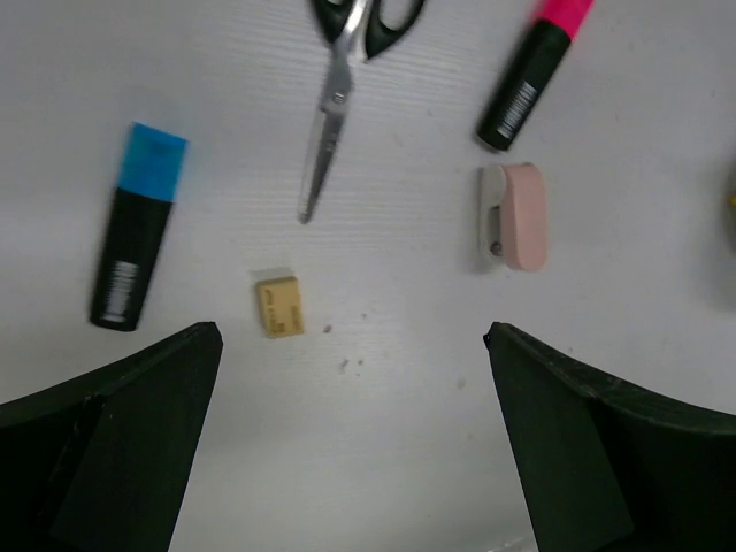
Operator: How far to go forward till I'm level with the blue cap? Tell me briefly.
Robot: 9.8 centimeters in the pointing direction.
Operator: If I wanted my jaws lined up with the black-handled steel scissors, how far would I slide sideways? Tell me briefly.
Robot: Probably 1.7 centimeters to the left.
Operator: Would a 6.4 centimeters advance of the TCP along its approach vector fall short of the black-handled steel scissors?
Robot: Yes
Operator: Give the distance from the end effector fingertips to the small tan block eraser. Tell me briefly.
Robot: I'd put it at 11.6 centimeters.
Operator: The blue cap on the left side of the tool?
Robot: Yes
